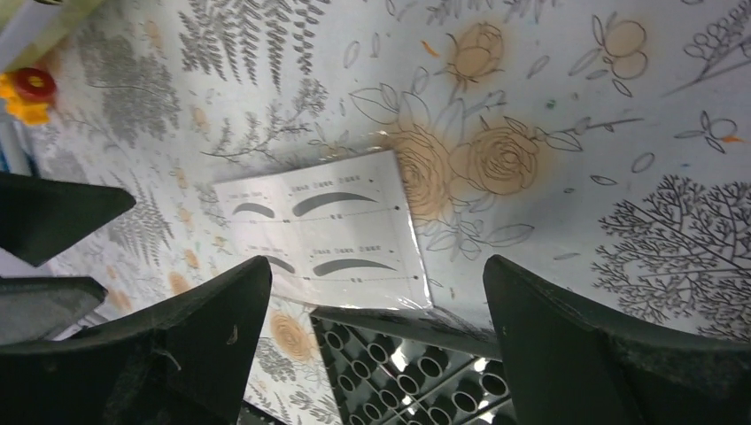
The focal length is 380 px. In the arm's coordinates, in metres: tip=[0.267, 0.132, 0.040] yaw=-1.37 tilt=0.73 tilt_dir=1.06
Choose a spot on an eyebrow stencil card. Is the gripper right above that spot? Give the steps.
Eyebrow stencil card: pixel (319, 217)
Spot straight below the gripper: (421, 229)
Gap right in the picture ≈ -0.063 m
Gap up in the picture ≈ -0.009 m (as if seen from straight overhead; perspective puts the point's pixel above the landing spot)
Picture right, in the arm's axes = (cos(yaw), sin(yaw)) = (cos(-1.37), sin(-1.37)) = (0.199, -0.980)
Picture up, in the arm's axes = (-sin(yaw), cos(yaw)) = (0.980, 0.199)
Move = gap right × picture right + gap up × picture up = -0.063 × (0.199, -0.980) + (-0.009) × (0.980, 0.199) = (-0.021, 0.060) m
New position = tip + move = (0.267, 0.132) + (-0.021, 0.060) = (0.246, 0.192) m
Distance to move = √((-0.021)² + 0.060²) = 0.064 m
Lined up (within 0.02 m)? 0.064 ≥ 0.02, so no
